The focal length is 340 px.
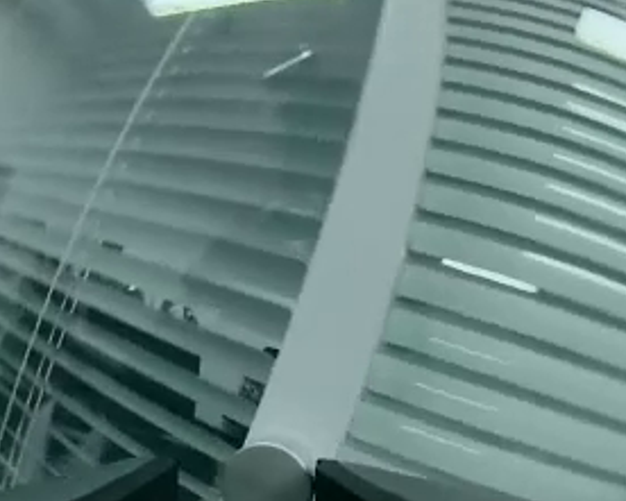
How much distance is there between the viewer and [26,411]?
15.9 cm

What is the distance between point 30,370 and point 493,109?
0.327 metres

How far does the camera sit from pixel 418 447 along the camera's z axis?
0.437ft

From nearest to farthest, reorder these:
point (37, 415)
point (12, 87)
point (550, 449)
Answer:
point (550, 449) → point (37, 415) → point (12, 87)

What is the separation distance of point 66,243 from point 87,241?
0.065ft

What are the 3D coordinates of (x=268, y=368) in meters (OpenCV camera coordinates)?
(-0.020, 0.055, 0.153)

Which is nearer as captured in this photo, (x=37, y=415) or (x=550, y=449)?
(x=550, y=449)

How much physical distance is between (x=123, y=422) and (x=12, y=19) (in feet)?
2.108

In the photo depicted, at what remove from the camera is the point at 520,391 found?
5.36 inches

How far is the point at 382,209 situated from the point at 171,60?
0.216 metres

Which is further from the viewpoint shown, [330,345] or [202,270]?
[202,270]

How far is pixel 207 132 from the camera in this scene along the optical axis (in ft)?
0.686

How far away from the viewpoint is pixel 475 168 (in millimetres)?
175

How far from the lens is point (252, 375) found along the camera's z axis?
0.153 meters

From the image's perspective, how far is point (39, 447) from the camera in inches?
5.86

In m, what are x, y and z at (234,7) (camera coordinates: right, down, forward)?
(-0.056, -0.203, 0.255)

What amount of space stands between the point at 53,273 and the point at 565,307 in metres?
0.297

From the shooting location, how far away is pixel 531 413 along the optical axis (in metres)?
0.132

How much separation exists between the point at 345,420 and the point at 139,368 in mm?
115

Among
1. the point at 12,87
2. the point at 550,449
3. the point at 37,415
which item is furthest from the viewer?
the point at 12,87

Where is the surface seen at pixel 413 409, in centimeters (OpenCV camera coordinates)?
(4.6, 6.7, 13.9)

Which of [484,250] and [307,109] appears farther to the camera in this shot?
[307,109]

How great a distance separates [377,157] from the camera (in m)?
0.152
